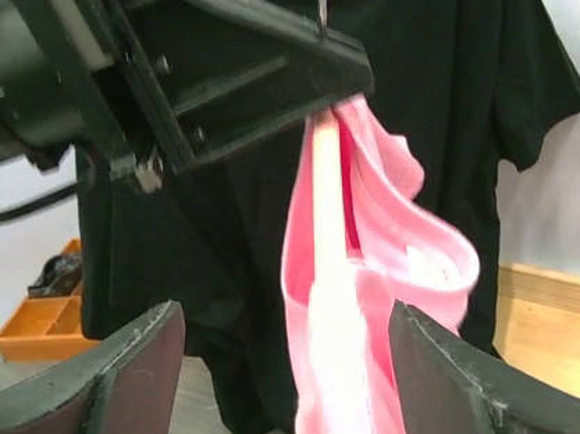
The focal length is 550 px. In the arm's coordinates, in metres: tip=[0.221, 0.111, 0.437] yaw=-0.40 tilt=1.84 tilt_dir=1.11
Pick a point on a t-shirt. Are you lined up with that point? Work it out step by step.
T-shirt: pixel (472, 67)
Where the gripper would land, going straight down: (305, 385)
Gap right in the image ~ 0.158 m
Gap up in the image ~ 0.408 m
Image right, in the arm's axes = (cos(yaw), sin(yaw)) = (cos(-0.40), sin(-0.40)) = (0.921, -0.389)
Image up, in the arm's axes = (-sin(yaw), cos(yaw)) = (0.389, 0.921)
Move = gap right * image right + gap up * image up = 0.158 * (0.921, -0.389) + 0.408 * (0.389, 0.921) = (0.304, 0.314) m
Target = tip + move = (0.221, 0.111) + (0.304, 0.314) = (0.525, 0.425) m
Distance to move = sqrt(0.304**2 + 0.314**2) = 0.437 m
Lined up (within 0.02 m)? 0.437 >= 0.02, so no
